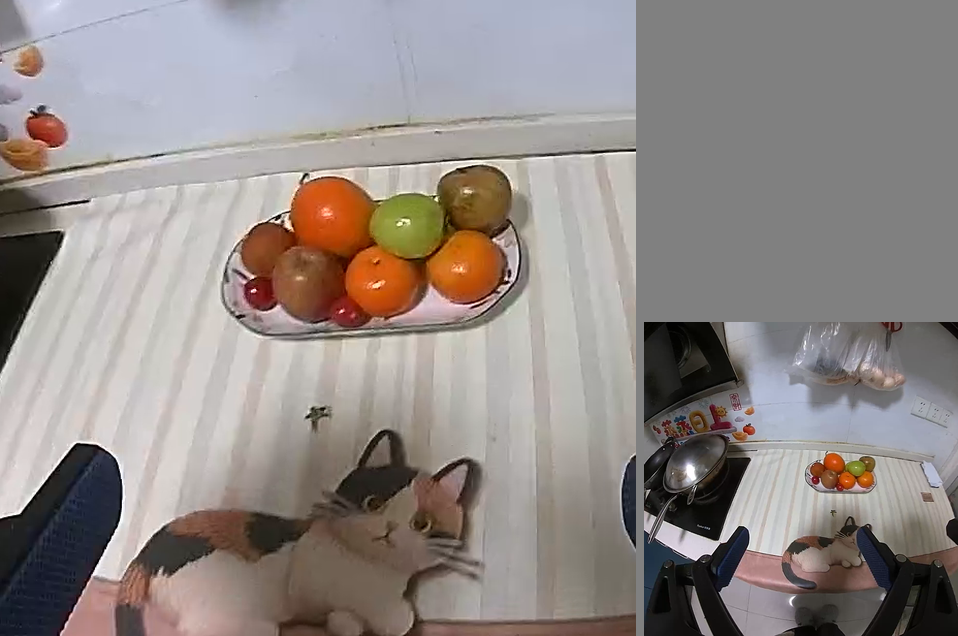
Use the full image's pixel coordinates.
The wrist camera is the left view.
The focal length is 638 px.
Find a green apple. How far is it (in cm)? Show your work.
Pixel: (408, 225)
Edge pixels: (369, 227), (448, 227)
Apparent size = 448 − 369 = 79 px
True size ≈ 6.4 cm
Distance = focal length × true size ÷ apparent size = 638 × 6.4 ÷ 79 = 51.7 cm
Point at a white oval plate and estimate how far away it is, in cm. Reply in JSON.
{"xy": [504, 289], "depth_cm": 52.3}
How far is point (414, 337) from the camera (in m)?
0.54
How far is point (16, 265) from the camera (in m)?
0.71
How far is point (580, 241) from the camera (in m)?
0.58
